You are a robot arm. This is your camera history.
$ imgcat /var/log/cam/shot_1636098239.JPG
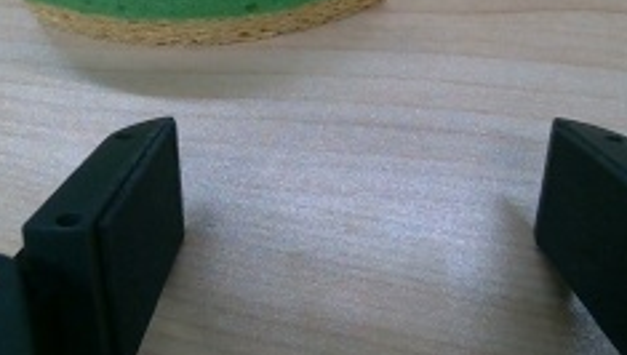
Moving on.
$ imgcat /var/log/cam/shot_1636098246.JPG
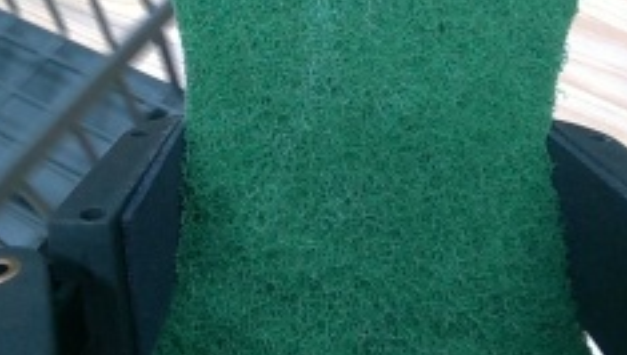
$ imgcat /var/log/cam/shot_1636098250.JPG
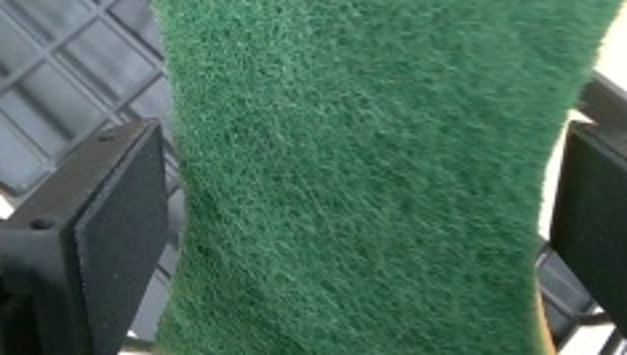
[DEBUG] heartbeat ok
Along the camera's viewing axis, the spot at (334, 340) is 86 mm out.
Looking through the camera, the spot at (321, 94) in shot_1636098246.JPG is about 83 mm away.
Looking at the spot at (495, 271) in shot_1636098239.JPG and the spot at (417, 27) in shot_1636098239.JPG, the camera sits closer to the spot at (495, 271) in shot_1636098239.JPG.
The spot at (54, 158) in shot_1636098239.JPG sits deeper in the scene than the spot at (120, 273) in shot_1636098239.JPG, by 45 mm.
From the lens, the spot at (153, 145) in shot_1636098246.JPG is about 84 mm away.
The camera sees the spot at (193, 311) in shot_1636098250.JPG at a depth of 93 mm.
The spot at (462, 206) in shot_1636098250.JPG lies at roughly 75 mm from the camera.
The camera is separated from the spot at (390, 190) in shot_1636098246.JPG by 82 mm.
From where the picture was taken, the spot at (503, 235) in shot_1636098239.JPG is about 110 mm away.
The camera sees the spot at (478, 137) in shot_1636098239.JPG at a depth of 118 mm.
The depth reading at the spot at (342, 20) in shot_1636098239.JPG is 130 mm.
